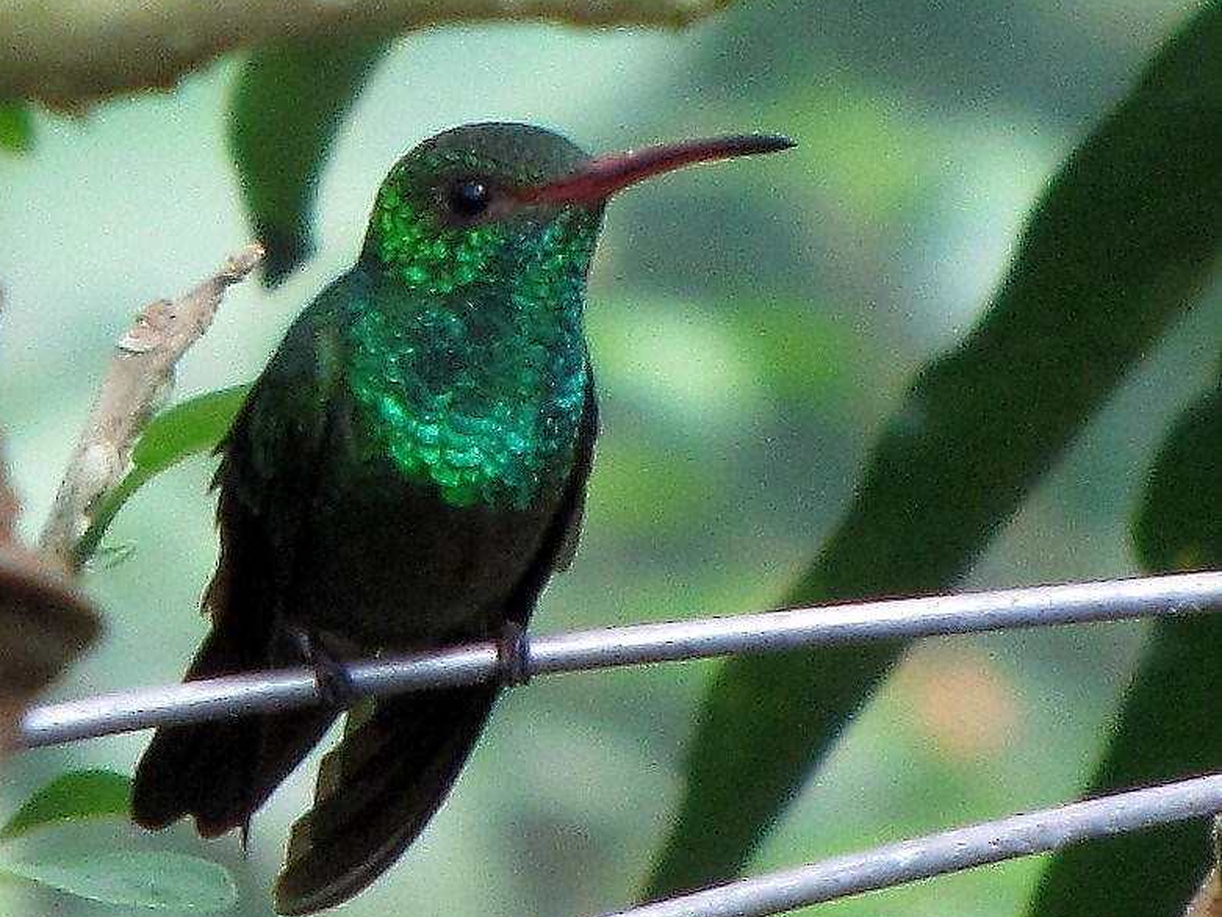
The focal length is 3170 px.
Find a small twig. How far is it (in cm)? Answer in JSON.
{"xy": [132, 399], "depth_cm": 28.4}
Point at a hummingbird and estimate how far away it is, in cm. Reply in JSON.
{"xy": [402, 492], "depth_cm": 34.4}
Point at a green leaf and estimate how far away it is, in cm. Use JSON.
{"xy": [329, 64], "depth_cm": 29.7}
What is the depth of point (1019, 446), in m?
0.317
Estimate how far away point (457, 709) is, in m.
0.351
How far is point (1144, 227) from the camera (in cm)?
31.2
